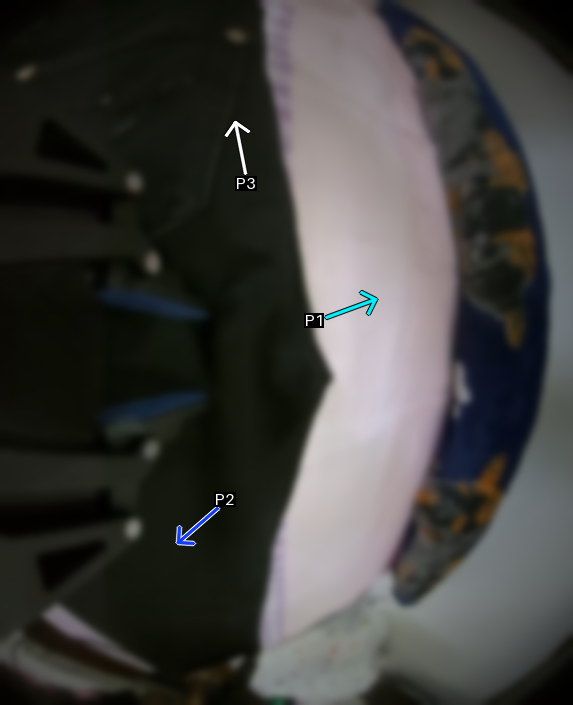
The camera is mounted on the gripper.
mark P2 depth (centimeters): 13.7
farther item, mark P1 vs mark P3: mark P1
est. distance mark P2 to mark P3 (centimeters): 24.4
